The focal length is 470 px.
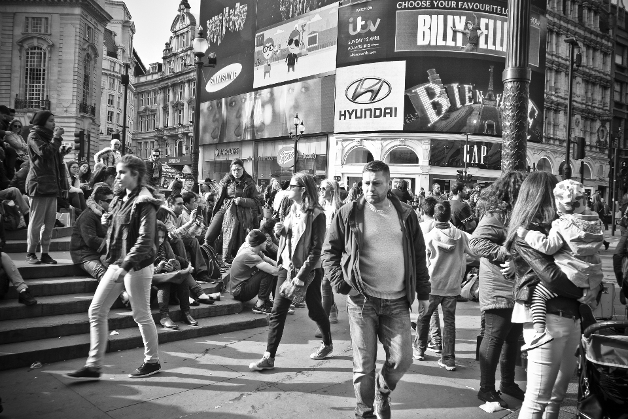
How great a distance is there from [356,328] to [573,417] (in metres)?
1.99

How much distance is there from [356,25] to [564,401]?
3783cm

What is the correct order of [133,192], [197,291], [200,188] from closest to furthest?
1. [133,192]
2. [197,291]
3. [200,188]

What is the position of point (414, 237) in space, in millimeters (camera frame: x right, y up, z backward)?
(772, -219, -3650)

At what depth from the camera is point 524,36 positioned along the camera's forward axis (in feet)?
18.4

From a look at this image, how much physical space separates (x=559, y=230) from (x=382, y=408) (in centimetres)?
174

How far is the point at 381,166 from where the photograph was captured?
3.57 meters

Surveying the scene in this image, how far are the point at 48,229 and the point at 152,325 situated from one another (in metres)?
3.05

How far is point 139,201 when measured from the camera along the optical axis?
4.36m

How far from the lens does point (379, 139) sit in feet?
121

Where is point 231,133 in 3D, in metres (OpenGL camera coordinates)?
(-8.76, 8.06, -50.25)

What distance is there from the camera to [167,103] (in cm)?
6625

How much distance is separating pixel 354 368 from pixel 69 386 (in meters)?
2.60

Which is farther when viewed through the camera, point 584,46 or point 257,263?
point 584,46

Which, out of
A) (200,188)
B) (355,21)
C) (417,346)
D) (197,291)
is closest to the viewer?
(417,346)

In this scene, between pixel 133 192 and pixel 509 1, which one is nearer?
pixel 133 192

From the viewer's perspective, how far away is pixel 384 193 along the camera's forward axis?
3.57m

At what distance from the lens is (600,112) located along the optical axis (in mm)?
48219

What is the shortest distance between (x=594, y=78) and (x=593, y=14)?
20.8 feet

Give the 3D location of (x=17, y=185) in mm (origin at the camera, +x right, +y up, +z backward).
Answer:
(-5988, 482, -9586)

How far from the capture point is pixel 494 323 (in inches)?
160

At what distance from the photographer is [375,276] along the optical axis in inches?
138

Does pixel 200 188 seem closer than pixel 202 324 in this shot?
No
